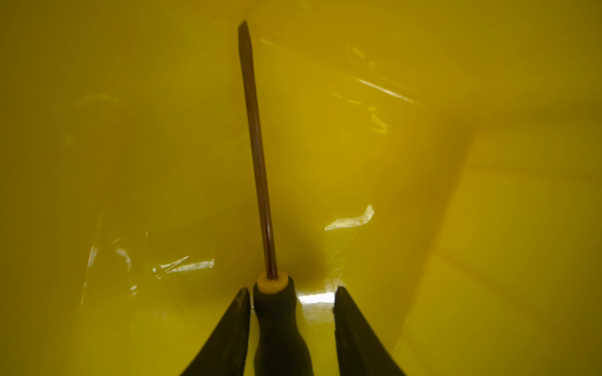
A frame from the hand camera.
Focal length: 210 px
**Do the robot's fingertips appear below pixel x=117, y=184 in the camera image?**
yes

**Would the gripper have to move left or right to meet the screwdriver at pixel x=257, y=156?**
left

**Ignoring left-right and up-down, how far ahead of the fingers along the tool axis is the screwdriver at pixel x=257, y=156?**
approx. 1.5 centimetres

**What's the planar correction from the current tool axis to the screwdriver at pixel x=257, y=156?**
left 1.5 centimetres and up 6.0 centimetres

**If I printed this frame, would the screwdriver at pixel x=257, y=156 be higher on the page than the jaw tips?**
yes

